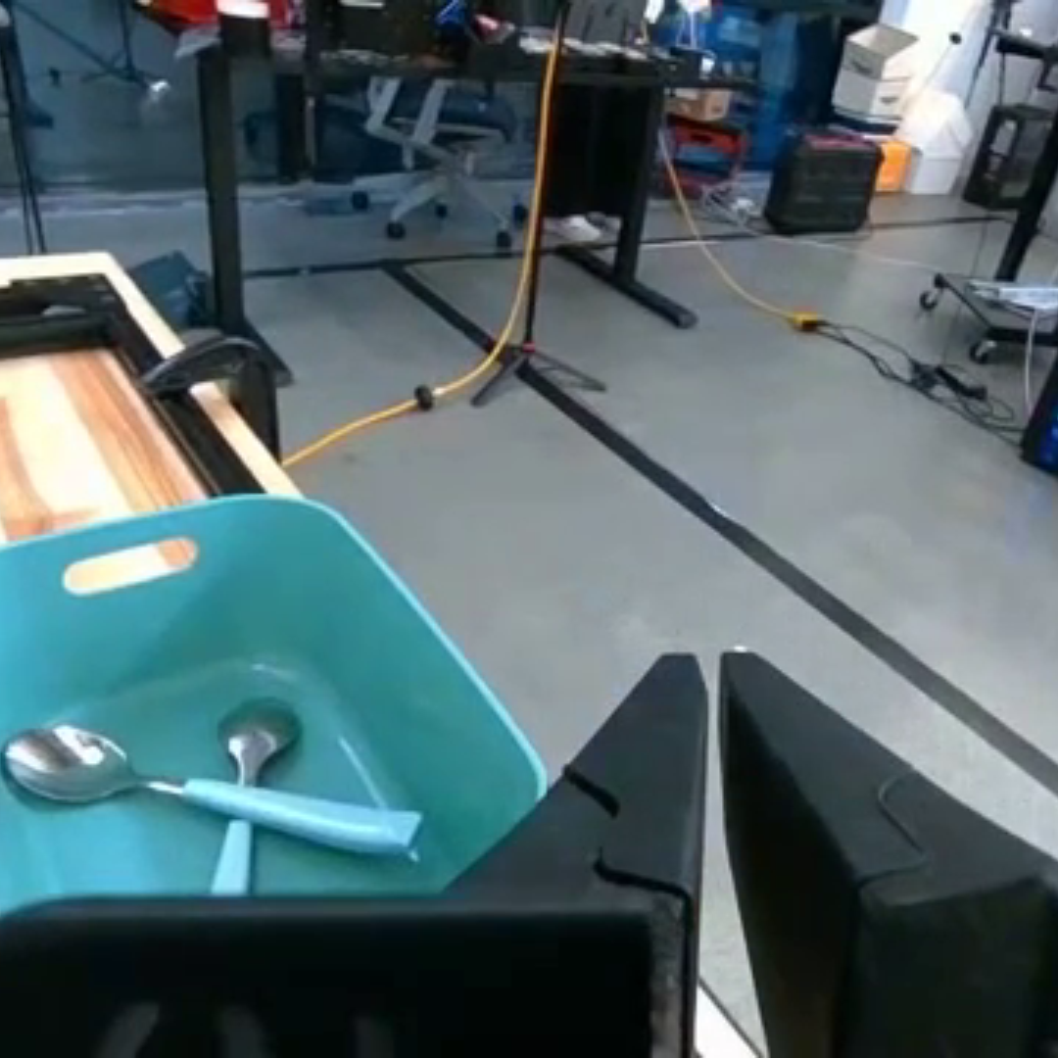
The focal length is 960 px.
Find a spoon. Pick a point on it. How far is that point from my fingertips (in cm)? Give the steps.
Where the fingertips would meet: at (716, 694), depth ≈ 10.9 cm
Spoon: at (66, 762), depth ≈ 33.9 cm
Forward = object depth - fingertip depth = 33.9 - 10.9 = 23.0 cm
Right of the fingertips ≈ -21.0 cm
Down from the fingertips ≈ 6.4 cm
Total distance = √(forward² + right² + down²) = √(23.0² + (-21.0)² + 6.4²) = 31.8 cm
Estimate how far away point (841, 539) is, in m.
2.23
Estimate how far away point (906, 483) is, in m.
2.53
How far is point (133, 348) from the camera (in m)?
0.62
